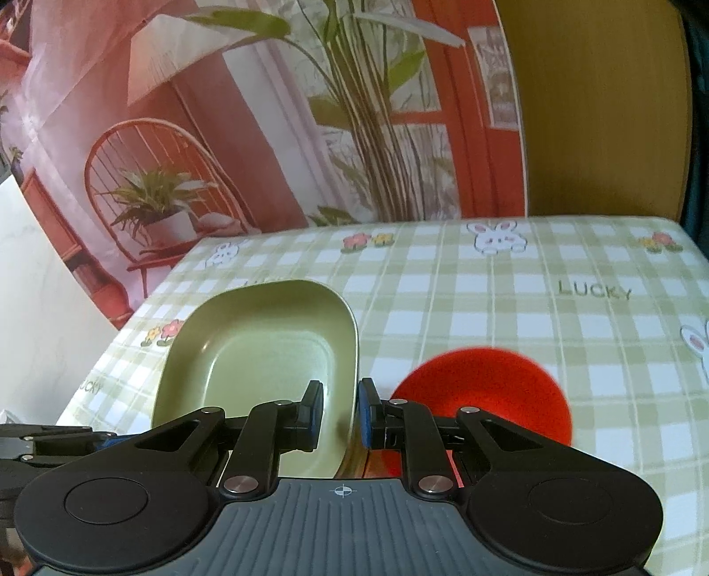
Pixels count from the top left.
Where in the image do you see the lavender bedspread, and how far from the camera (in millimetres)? I can't see the lavender bedspread here.
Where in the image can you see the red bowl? x=483, y=390
